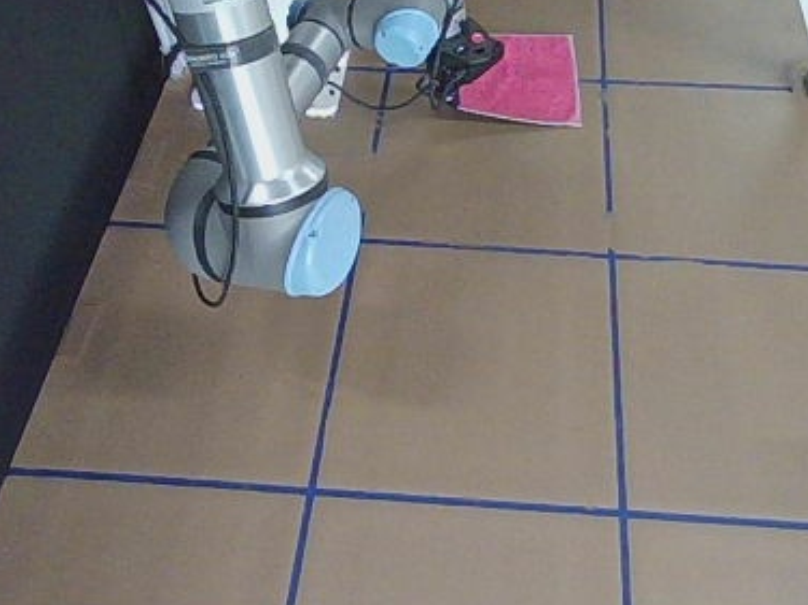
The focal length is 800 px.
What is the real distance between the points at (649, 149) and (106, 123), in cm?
97.1
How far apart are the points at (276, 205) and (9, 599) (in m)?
0.60
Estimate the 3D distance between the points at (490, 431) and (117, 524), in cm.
48.6
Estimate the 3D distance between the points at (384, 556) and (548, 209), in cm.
59.6
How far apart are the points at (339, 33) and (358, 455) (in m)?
0.57
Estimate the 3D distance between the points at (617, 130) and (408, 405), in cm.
63.1
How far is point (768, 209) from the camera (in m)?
1.29
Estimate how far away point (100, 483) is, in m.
1.03
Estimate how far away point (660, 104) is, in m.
1.44
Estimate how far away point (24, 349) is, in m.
1.24
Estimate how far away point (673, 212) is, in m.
1.29
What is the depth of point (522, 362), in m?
1.13
